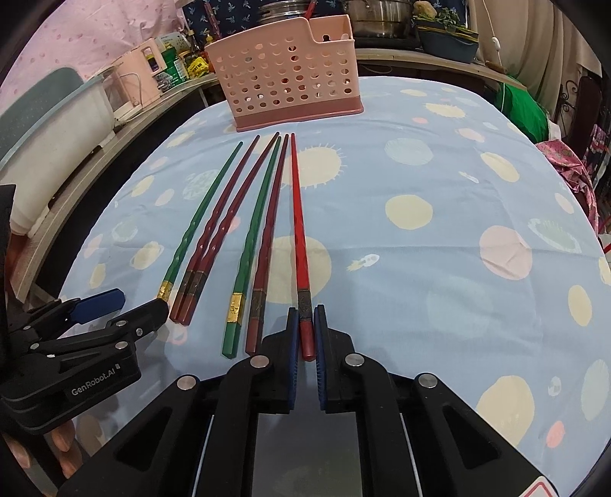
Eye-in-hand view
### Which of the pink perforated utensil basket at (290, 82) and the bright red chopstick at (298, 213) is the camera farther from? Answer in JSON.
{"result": "pink perforated utensil basket"}

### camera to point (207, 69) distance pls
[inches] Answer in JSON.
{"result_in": 28.2}

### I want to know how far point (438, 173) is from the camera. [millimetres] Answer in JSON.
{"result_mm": 171}

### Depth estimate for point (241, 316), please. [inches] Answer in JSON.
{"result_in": 5.3}

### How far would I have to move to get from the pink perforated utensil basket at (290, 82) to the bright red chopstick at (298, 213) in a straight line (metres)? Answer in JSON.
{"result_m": 0.195}

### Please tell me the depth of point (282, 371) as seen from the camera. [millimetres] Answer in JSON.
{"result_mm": 73}

